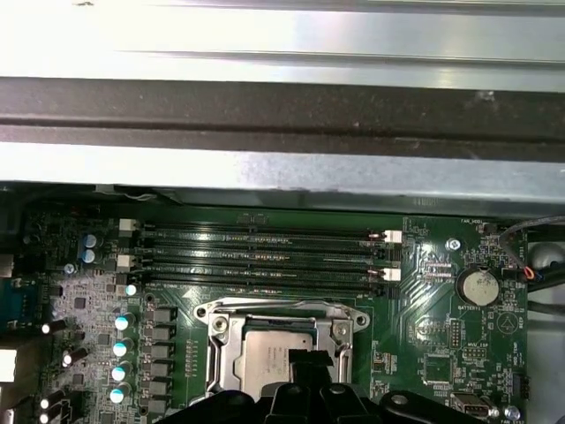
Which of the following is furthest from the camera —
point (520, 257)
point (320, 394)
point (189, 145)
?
point (520, 257)

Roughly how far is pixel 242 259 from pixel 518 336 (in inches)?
6.55

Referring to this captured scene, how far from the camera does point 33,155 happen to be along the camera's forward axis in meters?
0.06

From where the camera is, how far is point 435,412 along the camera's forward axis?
0.10 meters

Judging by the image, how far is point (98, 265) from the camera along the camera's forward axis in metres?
0.21

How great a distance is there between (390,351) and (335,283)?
0.05 metres

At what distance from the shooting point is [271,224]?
0.21 metres

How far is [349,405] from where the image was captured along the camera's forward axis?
0.10 m

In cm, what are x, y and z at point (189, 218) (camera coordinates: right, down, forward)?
(-5.5, 0.1, 21.0)

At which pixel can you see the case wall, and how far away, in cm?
(282, 133), 6.0 cm

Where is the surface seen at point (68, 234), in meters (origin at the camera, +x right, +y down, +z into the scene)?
(-0.130, 0.011, 0.213)

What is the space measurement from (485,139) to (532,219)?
145 mm

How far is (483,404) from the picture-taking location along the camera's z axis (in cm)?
18.9

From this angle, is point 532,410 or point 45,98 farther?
point 532,410

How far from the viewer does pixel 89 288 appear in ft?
0.69

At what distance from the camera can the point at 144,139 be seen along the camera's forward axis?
0.199ft

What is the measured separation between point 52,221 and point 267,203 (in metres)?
0.13

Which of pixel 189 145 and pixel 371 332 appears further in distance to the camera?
pixel 371 332
